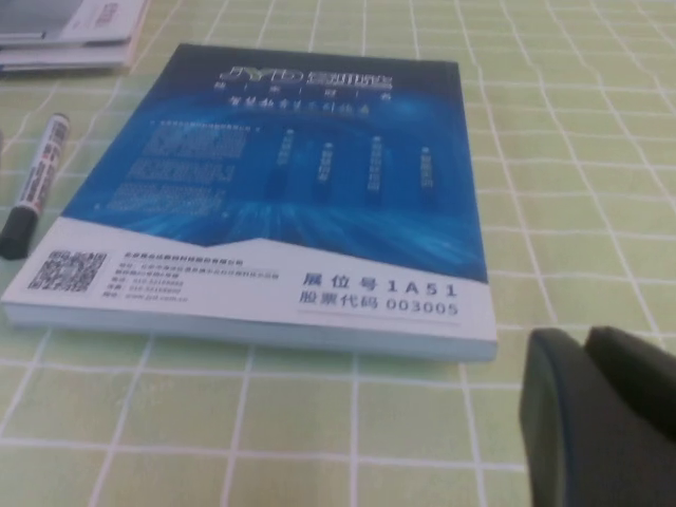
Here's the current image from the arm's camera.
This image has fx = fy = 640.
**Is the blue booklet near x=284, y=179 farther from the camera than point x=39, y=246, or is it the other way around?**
The blue booklet near x=284, y=179.

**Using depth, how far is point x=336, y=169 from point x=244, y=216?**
Approximately 2.6 in.

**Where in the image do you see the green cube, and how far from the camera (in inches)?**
Not in view.

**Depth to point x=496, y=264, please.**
Approximately 13.6 in.

